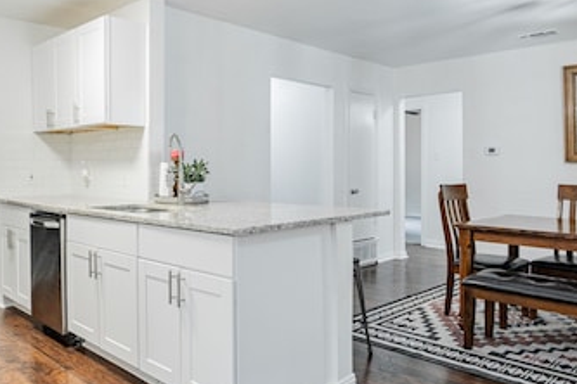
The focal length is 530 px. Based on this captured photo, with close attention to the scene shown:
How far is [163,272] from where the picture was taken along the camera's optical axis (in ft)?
8.43

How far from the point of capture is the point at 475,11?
13.2ft

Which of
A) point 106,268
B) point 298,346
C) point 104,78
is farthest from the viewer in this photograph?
point 104,78

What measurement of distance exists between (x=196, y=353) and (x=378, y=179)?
164 inches

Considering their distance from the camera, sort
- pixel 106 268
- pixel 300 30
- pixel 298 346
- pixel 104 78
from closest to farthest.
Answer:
pixel 298 346, pixel 106 268, pixel 104 78, pixel 300 30

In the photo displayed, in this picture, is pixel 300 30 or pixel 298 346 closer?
pixel 298 346

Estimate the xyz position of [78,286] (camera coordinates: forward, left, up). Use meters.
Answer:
(3.28, 1.25, -0.56)

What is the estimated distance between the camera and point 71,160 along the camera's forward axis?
191 inches

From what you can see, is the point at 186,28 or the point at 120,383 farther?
the point at 186,28

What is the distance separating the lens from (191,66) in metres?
4.26

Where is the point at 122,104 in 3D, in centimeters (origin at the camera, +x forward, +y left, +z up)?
(377, 116, 62)

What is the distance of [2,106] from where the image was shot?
14.5 ft

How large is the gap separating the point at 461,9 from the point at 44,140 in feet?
12.0

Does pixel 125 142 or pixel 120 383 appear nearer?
pixel 120 383

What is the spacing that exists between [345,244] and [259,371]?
76 centimetres

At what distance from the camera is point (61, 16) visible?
433 cm

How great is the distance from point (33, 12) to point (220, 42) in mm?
1467

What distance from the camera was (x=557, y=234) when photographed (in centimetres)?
310

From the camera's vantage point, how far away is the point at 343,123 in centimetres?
567

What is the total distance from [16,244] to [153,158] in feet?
4.05

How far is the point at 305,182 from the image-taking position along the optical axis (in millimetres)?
5833

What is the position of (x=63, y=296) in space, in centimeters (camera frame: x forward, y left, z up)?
(340, 139, -65)

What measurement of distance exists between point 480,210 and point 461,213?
5.96 ft
